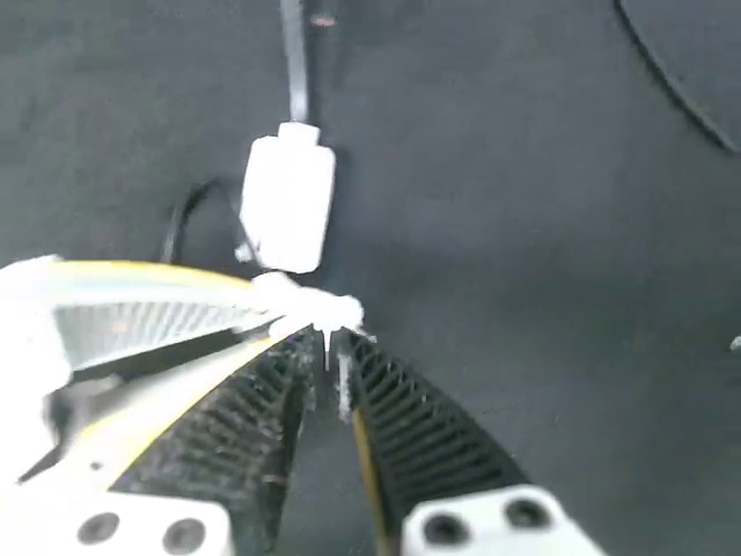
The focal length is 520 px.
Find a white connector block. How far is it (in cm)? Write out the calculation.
Pixel: (290, 176)
Edges: (244, 188), (330, 203)
Span in the image = √((330 - 244)² + (203 - 188)²) = 87 px
Actual span ≈ 3.4 cm
Distance from the camera = focal length · actual span / span in the image = 520 · 3.4 / 87 = 20.3 cm
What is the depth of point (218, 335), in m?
0.15
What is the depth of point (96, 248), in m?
0.22
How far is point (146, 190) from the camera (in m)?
0.22
